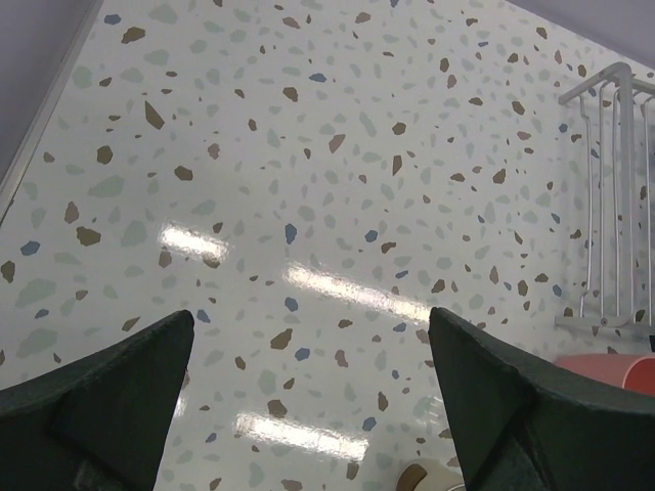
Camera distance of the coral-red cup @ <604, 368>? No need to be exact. 391 millimeters.
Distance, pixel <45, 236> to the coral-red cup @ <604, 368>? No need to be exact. 552 millimeters.
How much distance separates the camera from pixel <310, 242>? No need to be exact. 423 millimeters.
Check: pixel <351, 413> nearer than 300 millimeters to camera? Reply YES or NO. NO.
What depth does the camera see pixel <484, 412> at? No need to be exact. 98 millimeters.
